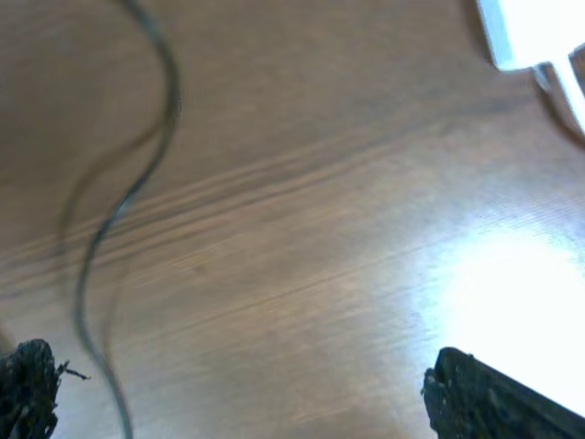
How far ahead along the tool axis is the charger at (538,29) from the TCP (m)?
approximately 0.197 m
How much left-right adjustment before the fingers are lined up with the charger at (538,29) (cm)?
right 17.8 cm
